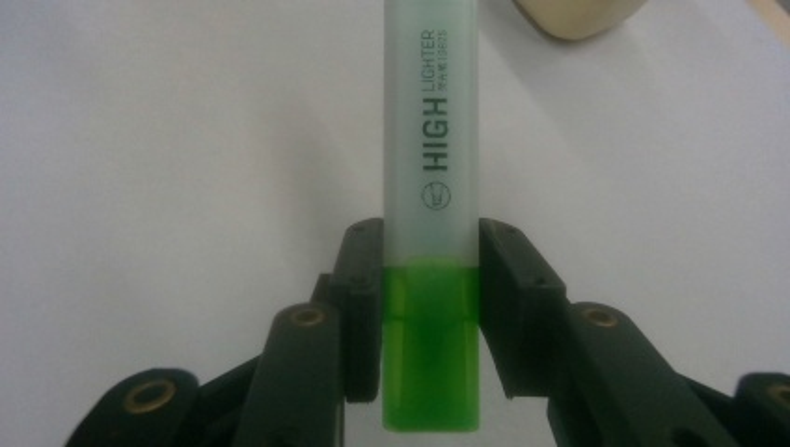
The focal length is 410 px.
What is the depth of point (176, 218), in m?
0.15
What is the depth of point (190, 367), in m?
0.14
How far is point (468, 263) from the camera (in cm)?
8.3
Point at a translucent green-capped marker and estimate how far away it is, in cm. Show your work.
Pixel: (431, 403)
Edge pixels: (384, 216), (477, 216)
Size in the image = 477 - 384 = 93 px
Physical size ≈ 1.9 cm
Depth = focal length · physical size / size in the image = 410 · 1.9 / 93 = 8.4 cm
